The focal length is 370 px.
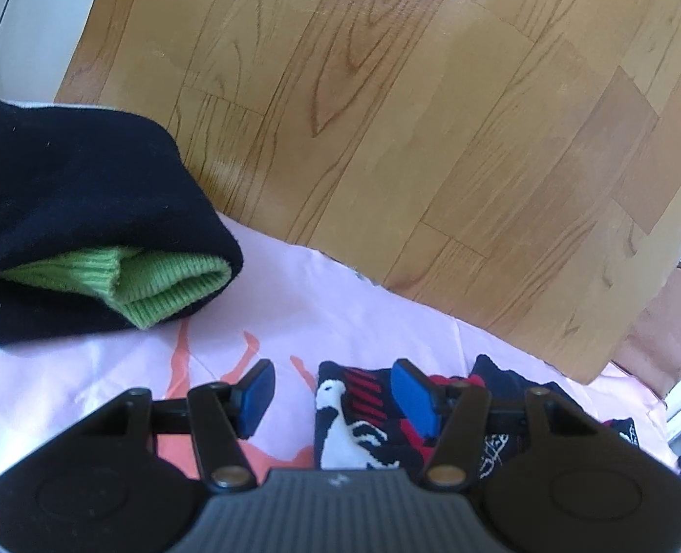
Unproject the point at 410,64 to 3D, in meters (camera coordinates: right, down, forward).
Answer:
(0.061, -0.185, 0.275)

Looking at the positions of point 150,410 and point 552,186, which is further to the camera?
point 552,186

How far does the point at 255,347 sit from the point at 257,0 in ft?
0.946

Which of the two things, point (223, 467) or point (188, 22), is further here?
point (188, 22)

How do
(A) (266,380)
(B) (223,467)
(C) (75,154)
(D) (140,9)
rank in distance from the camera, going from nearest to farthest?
(B) (223,467), (A) (266,380), (C) (75,154), (D) (140,9)

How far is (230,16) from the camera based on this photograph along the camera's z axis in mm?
253

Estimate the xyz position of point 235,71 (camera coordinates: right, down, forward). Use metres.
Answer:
(-0.095, -0.187, 0.284)

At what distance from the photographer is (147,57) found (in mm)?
270

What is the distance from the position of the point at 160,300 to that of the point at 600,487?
19.5 centimetres

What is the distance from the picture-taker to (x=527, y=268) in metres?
0.372

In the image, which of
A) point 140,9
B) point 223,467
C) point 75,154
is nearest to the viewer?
point 223,467

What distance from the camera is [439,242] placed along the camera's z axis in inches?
14.36

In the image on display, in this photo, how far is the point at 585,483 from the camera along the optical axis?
1.90 inches

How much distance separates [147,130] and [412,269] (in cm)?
28.6

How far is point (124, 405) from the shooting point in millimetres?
78

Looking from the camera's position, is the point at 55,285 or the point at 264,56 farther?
the point at 264,56

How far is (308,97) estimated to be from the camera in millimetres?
298

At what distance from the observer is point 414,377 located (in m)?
0.121

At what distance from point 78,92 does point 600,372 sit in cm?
76.4

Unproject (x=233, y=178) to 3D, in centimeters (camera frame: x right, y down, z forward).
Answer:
(-10.5, -9.7, 33.9)

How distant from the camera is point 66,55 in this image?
25.2 cm

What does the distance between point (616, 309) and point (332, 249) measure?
0.390m

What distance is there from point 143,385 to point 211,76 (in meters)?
0.272
